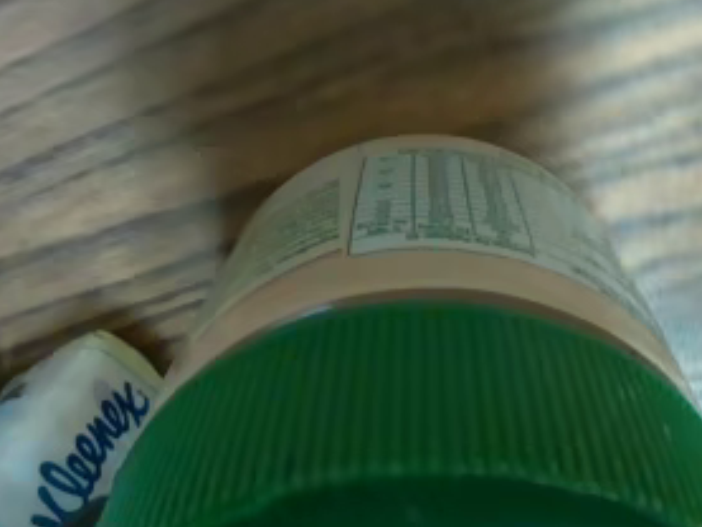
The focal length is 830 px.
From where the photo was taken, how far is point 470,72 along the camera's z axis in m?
0.127

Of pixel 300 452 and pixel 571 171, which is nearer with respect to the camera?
pixel 300 452

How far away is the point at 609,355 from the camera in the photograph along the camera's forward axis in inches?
3.03

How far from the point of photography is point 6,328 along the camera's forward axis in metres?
0.151

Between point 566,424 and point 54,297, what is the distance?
0.107m

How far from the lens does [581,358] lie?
74 millimetres

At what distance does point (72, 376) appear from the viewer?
13.5 centimetres

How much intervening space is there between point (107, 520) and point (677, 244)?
0.103 m

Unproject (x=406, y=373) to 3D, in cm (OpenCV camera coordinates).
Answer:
(0.5, 0.9, 6.9)

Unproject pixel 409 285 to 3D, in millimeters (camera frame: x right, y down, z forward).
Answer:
(6, 2, 81)

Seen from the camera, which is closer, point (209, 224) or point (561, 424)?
point (561, 424)

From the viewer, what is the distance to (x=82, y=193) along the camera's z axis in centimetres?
14.0

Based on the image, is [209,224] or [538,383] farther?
[209,224]

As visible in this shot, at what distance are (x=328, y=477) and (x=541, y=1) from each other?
0.290 feet

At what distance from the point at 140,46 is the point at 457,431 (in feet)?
0.295

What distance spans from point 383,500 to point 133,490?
0.025 m

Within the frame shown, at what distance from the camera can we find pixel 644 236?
0.137 metres

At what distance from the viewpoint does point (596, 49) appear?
0.409 feet

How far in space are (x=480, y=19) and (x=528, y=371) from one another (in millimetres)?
71

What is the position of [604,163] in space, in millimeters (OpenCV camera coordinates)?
(42, -17, 132)

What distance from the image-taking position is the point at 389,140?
0.427 ft
